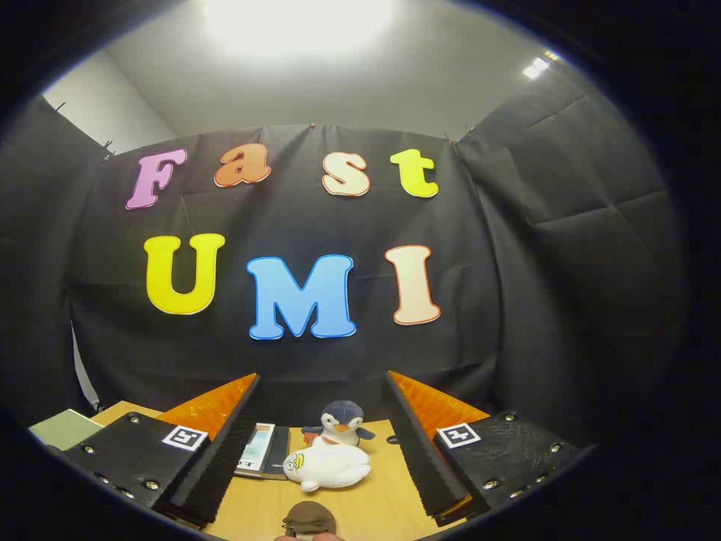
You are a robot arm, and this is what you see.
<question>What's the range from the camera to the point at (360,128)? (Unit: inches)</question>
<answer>That's 40.6in.</answer>
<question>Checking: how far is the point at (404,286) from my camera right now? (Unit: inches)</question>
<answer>Close to 33.3in.</answer>
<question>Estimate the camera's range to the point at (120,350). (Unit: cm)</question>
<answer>Around 57.2cm.</answer>
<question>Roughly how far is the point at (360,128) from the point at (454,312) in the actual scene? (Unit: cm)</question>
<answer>About 104.5cm, straight-line.</answer>
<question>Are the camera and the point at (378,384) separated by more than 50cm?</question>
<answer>yes</answer>
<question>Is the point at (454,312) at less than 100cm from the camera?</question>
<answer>yes</answer>
